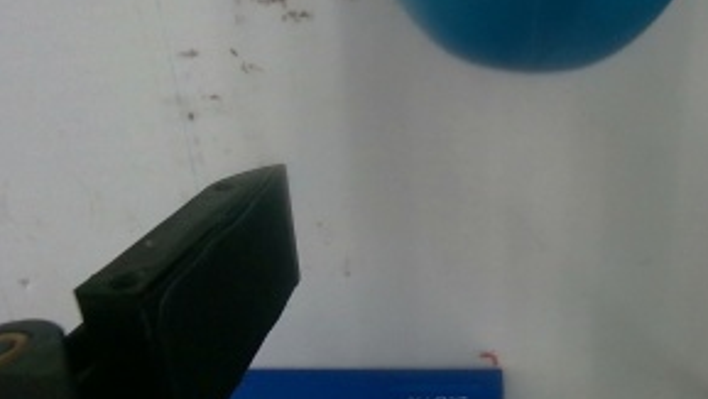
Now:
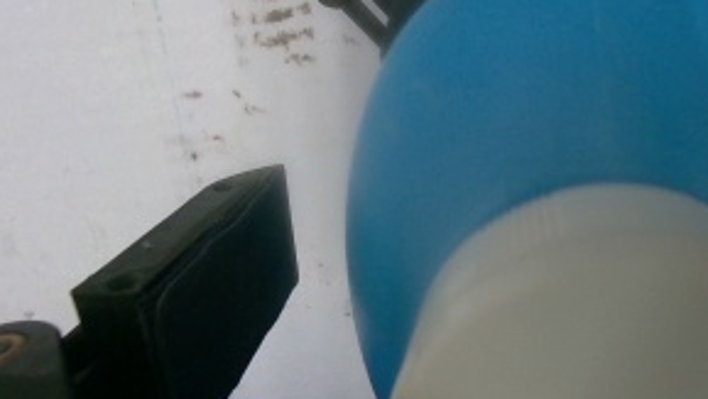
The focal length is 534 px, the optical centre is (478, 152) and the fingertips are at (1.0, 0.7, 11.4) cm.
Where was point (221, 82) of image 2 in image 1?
[218, 40]
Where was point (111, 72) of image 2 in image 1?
[105, 31]
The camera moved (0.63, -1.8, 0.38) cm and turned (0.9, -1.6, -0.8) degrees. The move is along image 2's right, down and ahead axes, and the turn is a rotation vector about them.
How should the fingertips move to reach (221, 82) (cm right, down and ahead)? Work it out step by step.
Match in image 1: (218, 40)
Lens distortion: small
Without the rotation = (218, 40) rotated by (-0.9, 1.6, 0.8) degrees = (238, 47)
Shift in y = 47 - 82 = -35 px
Pixels from centre = 47 - 152 = -105 px
Depth = (focal length * move down - pixels from centre * move ahead) / shift = (534 * (-1.8) - (-105) * 0.38) / (-35) = (-961.2 - (-39.9)) / (-35) = -921.3 / (-35) = 26.3 cm
Right of the camera = (x - centre x) * depth / focal length = (221 - 478) * 26.3 / 534 = -12.7 cm
Down from the camera = (y - centre y) * depth / focal length = (82 - 152) * 26.3 / 534 = -3.4 cm
From the fingertips = (right, down, depth) - fingertips = (-12.7, -3.4, 26.3) - (1.0, 0.7, 11.4) = (-13.7, -4.1, 14.9) cm
If I closed now, would that point be between the fingertips? no
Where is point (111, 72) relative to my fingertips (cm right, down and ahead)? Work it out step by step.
Match in image 1: (105, 31)
Lens distortion: small
Without the rotation = (105, 31) rotated by (-0.9, 1.6, 0.8) degrees = (130, 37)
Shift in y = 37 - 72 = -35 px
Pixels from centre = 37 - 152 = -115 px
Depth = (focal length * move down - pixels from centre * move ahead) / shift = (534 * (-1.8) - (-115) * 0.38) / (-35) = (-961.2 - (-43.7)) / (-35) = -917.5 / (-35) = 26.2 cm
Right of the camera ≈ -18.2 cm
Down from the camera ≈ -4.0 cm
From the fingertips = (right, down, depth) - fingertips = (-18.2, -4.0, 26.2) - (1.0, 0.7, 11.4) = (-19.2, -4.7, 14.8) cm
If I closed now, would that point be between the fingertips? no
